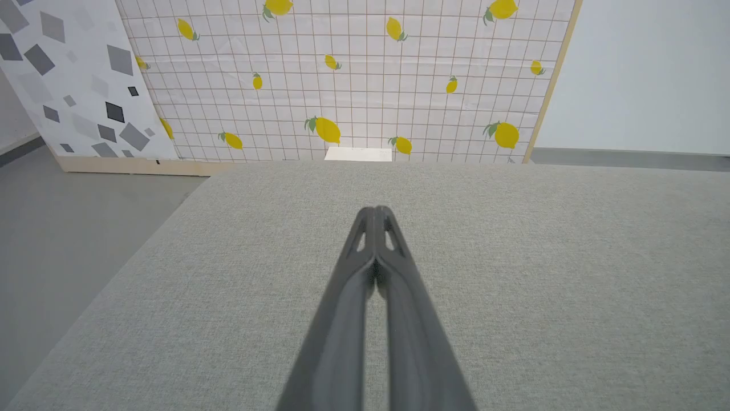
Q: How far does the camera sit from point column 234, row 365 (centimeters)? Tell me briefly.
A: 19.2 centimetres from the camera.
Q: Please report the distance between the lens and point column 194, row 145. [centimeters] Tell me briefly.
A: It's 95.3 centimetres away.
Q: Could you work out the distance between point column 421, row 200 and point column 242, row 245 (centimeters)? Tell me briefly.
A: About 20.6 centimetres, straight-line.
